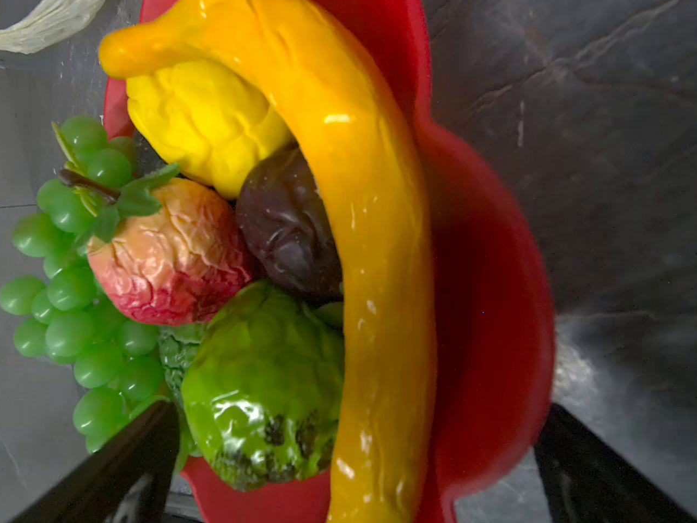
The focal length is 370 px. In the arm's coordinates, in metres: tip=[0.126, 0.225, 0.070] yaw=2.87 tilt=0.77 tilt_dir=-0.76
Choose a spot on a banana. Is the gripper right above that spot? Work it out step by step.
Banana: pixel (355, 166)
Going straight down, the gripper lands at: (354, 419)
Error right in the image ≈ 0.004 m
Error up in the image ≈ 0.061 m
Image right, in the arm's axes = (cos(yaw), sin(yaw)) = (cos(2.87), sin(2.87)) = (-0.963, 0.268)
Image up, in the arm's axes = (-sin(yaw), cos(yaw)) = (-0.268, -0.963)
Move = error right × image right + error up × image up = 0.004 × (-0.963, 0.268) + 0.061 × (-0.268, -0.963) = (-0.020, -0.058) m
Target = tip + move = (0.126, 0.225) + (-0.020, -0.058) = (0.106, 0.167) m
Distance to move = √((-0.020)² + (-0.058)²) = 0.061 m
Lined up (within 0.02 m)? 0.061 ≥ 0.02, so no
